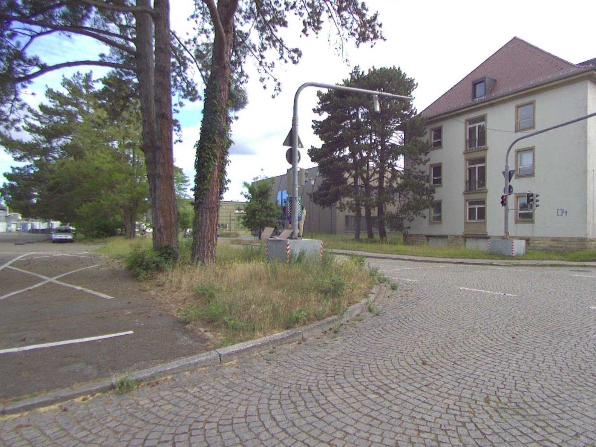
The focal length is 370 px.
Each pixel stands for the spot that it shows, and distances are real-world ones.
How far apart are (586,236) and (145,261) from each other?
1124 inches

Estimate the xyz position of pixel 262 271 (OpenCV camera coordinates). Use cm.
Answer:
(-92, 123, 990)

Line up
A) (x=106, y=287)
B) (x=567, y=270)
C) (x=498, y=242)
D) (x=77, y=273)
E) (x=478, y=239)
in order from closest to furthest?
(x=106, y=287) < (x=77, y=273) < (x=567, y=270) < (x=498, y=242) < (x=478, y=239)

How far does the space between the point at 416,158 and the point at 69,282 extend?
34482 millimetres

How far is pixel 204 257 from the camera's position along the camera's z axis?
10.5 m

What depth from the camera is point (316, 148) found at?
3518 cm

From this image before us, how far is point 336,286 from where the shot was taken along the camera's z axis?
7354mm

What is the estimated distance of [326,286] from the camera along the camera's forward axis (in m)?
7.56

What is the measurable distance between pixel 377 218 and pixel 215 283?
25053 millimetres

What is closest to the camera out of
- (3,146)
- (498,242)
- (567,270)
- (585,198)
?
(567,270)

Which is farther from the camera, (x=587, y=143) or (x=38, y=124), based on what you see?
(x=38, y=124)

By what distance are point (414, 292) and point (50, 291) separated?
7.80 m

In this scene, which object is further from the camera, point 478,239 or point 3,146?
point 3,146

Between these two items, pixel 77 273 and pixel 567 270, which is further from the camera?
pixel 567 270

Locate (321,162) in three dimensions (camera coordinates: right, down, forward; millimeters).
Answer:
(2231, -5549, 35040)

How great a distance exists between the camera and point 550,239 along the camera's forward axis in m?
26.7

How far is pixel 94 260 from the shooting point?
43.9 ft

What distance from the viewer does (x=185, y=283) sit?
26.6 ft

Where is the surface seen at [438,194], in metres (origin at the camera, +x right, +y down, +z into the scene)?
(13.56, -2.69, 35.27)

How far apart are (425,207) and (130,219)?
3025cm

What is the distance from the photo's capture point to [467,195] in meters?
32.5

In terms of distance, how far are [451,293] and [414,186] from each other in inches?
1041

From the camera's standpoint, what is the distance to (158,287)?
316 inches
